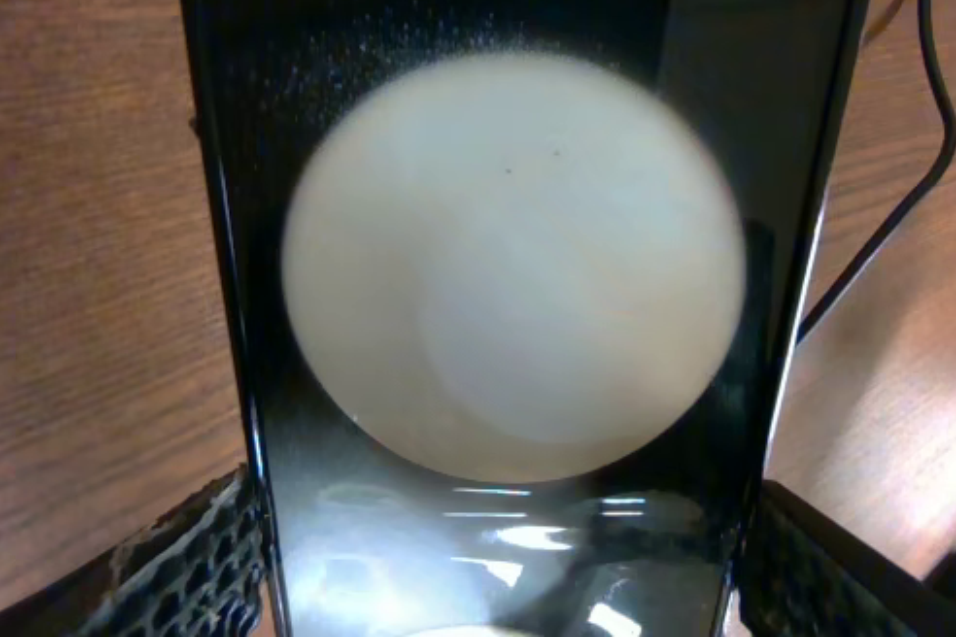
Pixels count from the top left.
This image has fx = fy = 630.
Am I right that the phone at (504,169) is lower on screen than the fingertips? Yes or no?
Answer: No.
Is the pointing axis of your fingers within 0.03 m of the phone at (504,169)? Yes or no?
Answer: No.
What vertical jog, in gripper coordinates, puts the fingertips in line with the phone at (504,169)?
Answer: Move 5.0 cm up.
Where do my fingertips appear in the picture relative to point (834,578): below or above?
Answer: The fingertips appear above point (834,578) in the picture.
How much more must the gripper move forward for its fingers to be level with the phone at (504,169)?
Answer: Roughly 0.8 cm ahead of the tips.
